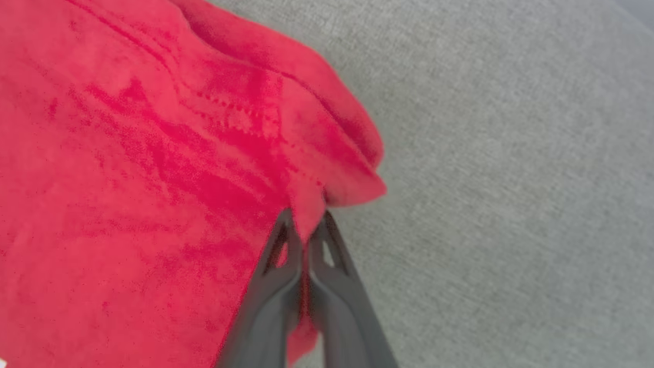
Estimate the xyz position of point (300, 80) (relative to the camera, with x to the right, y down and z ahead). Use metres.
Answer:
(-0.010, -0.037, 0.134)

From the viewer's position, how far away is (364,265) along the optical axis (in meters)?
0.146

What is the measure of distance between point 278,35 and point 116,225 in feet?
0.300

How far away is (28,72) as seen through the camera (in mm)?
127

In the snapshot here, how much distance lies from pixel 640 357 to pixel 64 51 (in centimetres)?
26.7

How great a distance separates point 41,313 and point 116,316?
2.8 cm

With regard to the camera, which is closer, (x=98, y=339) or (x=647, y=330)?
(x=98, y=339)

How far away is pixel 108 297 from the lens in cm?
13.3

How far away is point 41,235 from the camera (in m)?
0.129

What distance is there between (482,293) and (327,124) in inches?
3.66

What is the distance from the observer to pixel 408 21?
5.92 inches

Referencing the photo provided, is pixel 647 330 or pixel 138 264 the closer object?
pixel 138 264

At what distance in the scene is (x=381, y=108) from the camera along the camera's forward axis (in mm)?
147

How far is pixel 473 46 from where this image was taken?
15.4cm

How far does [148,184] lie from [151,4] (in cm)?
6.4

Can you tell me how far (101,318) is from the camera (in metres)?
0.133

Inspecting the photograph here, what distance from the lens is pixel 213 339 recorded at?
136mm

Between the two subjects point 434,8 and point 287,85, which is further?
point 434,8

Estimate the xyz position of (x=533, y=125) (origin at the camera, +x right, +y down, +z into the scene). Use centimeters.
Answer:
(8.3, -2.4, 15.8)

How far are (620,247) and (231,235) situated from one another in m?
0.163

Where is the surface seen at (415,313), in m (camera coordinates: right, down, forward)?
(0.034, 0.051, 0.149)
